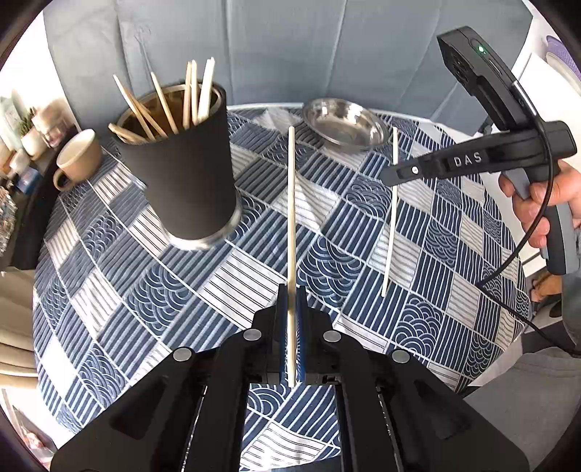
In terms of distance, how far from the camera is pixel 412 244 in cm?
29.7

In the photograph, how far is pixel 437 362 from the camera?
0.22 metres

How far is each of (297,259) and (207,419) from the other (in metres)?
0.23

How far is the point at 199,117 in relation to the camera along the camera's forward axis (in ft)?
0.59

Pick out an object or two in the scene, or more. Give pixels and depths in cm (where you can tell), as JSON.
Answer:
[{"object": "black cylindrical holder", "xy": [189, 171], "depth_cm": 16.2}, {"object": "round table", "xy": [109, 291], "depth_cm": 21.6}, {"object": "beige mug", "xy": [78, 158]}, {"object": "steel bowl", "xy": [345, 123], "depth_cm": 41.0}, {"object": "chopstick", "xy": [291, 218]}]

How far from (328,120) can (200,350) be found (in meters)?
0.44

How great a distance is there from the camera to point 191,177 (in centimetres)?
16.9

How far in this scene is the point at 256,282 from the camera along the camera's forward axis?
0.822ft

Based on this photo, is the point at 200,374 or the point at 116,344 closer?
the point at 200,374

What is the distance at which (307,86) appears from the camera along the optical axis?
388mm

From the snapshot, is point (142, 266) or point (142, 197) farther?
point (142, 197)

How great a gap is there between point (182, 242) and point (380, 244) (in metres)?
0.26

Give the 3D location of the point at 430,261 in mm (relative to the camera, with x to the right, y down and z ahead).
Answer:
(211, 38, 287)

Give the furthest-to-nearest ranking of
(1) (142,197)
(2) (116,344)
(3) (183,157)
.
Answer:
(1) (142,197) → (2) (116,344) → (3) (183,157)

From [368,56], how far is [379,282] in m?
0.43

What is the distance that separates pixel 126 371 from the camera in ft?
0.57

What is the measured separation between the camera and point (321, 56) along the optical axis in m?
0.32

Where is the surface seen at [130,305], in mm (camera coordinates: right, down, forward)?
(-196, 84, 214)
